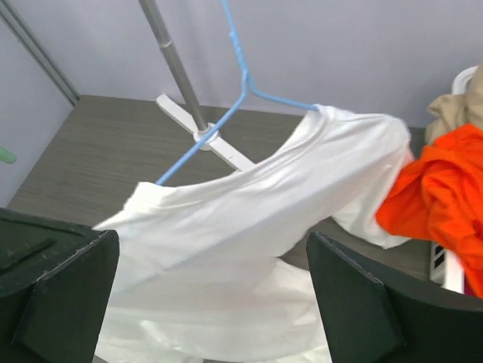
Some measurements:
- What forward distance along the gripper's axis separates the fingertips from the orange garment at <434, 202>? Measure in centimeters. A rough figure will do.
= 16
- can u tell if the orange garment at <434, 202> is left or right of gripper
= right
